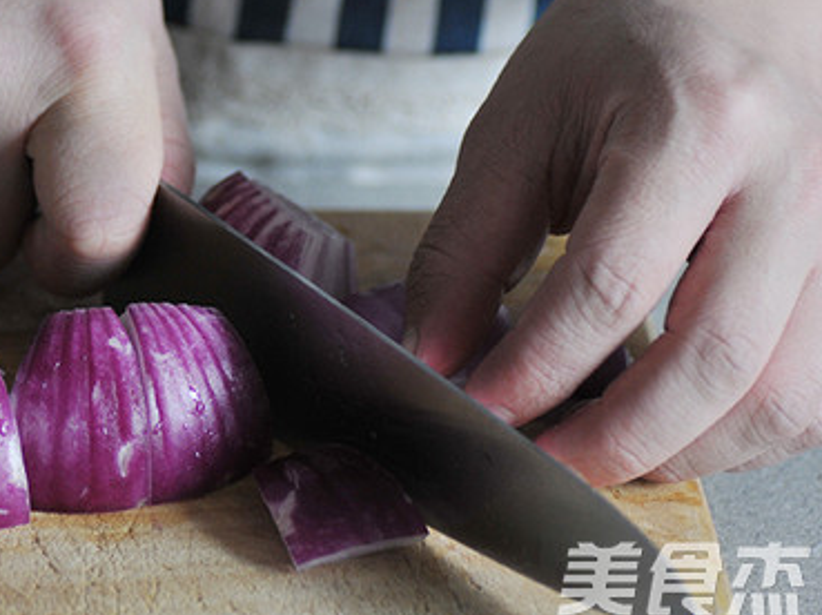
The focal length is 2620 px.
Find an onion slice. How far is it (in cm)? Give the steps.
Position in the image: (83, 415)
Opposite edges: (74, 310), (90, 511)
Span in pixels = √((90 − 74)² + (511 − 310)²) = 202 px
Physical span ≈ 5.2 cm
Distance = focal length × physical span / span in pixels = 2620 × 5.2 / 202 = 67.4 cm
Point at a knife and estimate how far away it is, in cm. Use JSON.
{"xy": [390, 408], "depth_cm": 67.8}
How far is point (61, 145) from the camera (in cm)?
73.4
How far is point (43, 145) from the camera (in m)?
0.740
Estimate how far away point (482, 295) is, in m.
0.708
